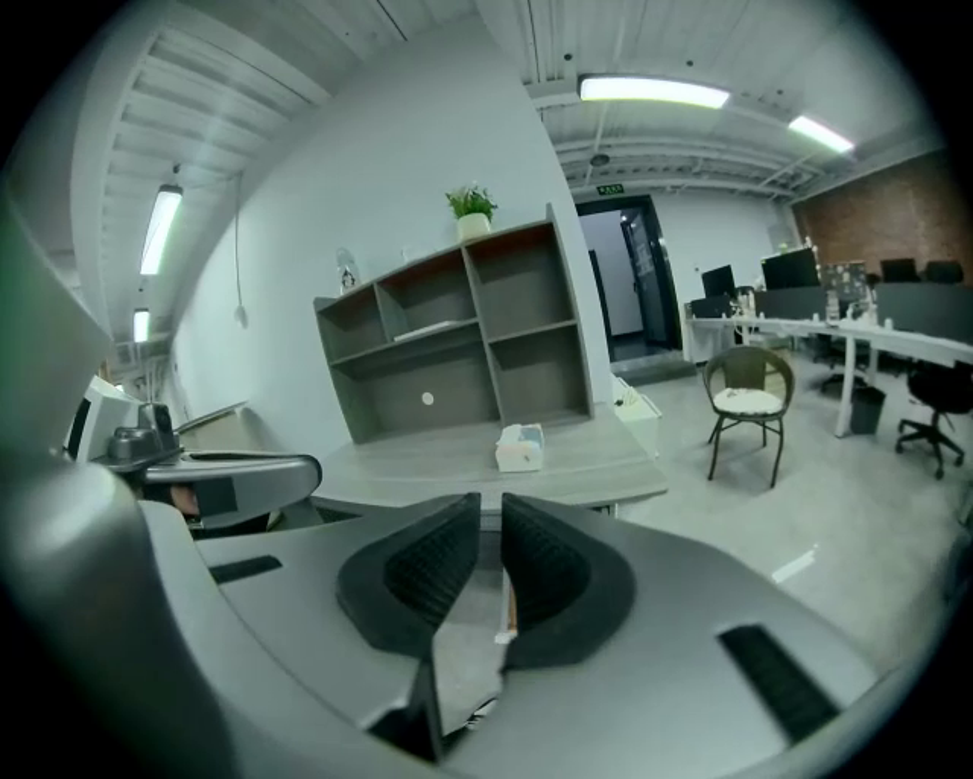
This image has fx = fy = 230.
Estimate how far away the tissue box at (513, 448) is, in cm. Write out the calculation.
True span ~ 9.3 cm
Edges: (496, 448), (543, 448)
Span in pixels = 543 - 496 = 47 px
Distance from the camera = focal length * true span / span in pixels = 230 * 9.3 / 47 = 45.5 cm
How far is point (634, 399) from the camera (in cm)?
106.0
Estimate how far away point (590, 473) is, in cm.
38.0
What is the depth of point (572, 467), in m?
0.414
